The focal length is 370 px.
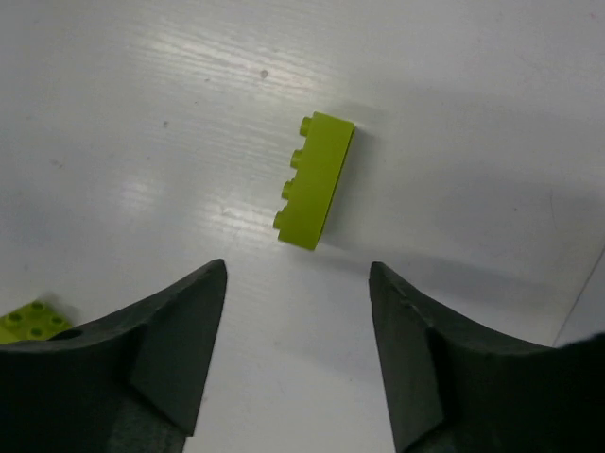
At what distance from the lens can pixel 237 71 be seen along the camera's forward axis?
0.646 ft

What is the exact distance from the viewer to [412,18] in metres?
0.179

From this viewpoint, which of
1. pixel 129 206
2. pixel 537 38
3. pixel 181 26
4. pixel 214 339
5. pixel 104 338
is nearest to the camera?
pixel 104 338

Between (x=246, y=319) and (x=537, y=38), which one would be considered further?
(x=246, y=319)

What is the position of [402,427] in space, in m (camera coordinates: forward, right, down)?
(0.098, 0.024, 0.054)

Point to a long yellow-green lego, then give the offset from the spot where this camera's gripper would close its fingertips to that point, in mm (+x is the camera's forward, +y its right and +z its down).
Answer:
(316, 181), offset (22, 8, -38)

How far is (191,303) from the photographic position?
11.1 centimetres

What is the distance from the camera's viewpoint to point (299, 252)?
0.214m

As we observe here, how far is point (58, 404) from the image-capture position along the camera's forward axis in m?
0.057

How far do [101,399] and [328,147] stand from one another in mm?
130

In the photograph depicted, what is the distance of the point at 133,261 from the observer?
0.231 metres

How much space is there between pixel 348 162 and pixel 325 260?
5.7cm

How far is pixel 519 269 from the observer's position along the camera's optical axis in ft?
0.651

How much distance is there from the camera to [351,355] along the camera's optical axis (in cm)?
22.4

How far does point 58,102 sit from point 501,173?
251 millimetres

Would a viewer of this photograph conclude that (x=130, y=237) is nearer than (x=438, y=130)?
No

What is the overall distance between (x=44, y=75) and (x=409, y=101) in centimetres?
20.7

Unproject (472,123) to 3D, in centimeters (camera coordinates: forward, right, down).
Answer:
(18.6, 8.2, -5.1)
